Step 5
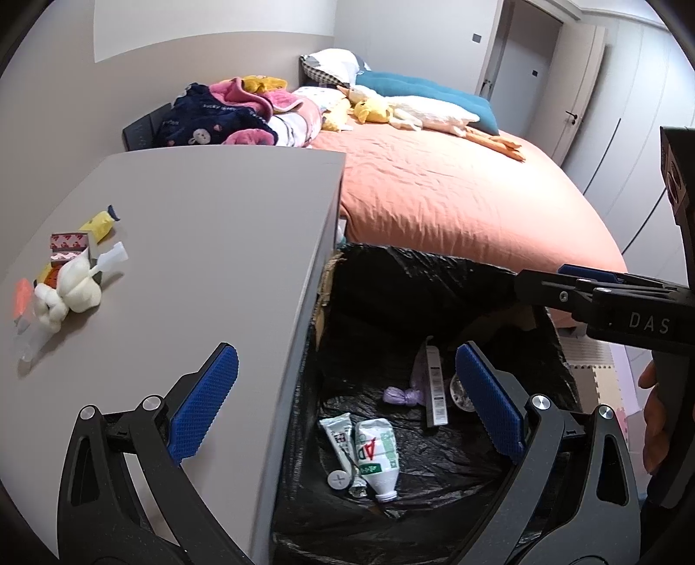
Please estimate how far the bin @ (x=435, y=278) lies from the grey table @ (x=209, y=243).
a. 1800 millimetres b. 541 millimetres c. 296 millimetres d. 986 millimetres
c
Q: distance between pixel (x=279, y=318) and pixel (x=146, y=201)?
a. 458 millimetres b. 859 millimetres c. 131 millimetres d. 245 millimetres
d
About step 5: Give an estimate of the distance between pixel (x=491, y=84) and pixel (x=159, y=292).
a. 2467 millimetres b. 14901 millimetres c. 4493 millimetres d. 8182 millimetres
c
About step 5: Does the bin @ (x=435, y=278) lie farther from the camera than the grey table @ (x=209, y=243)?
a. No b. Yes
b
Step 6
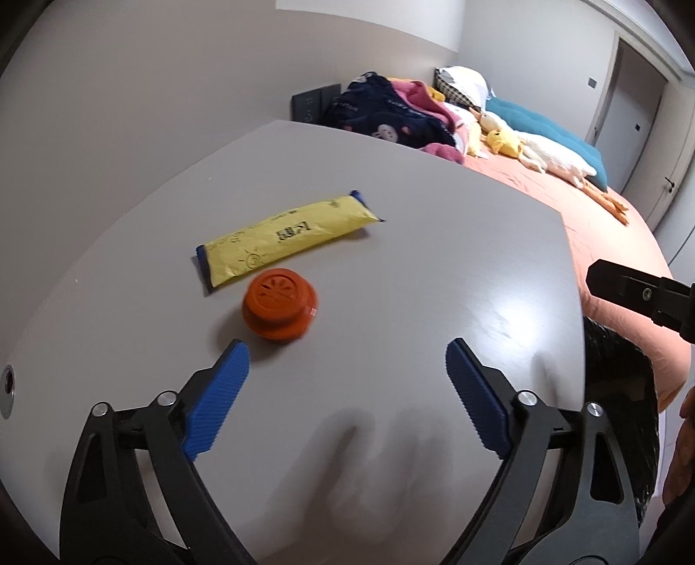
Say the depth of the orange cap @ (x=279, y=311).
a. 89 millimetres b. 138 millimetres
b
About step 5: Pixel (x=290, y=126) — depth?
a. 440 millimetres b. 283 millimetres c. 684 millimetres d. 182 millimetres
c
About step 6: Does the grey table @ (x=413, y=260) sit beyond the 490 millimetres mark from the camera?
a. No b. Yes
a
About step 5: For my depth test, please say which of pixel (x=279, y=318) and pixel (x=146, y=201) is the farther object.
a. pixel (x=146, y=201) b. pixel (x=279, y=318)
a
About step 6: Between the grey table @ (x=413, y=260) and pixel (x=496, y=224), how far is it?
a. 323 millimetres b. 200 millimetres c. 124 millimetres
c
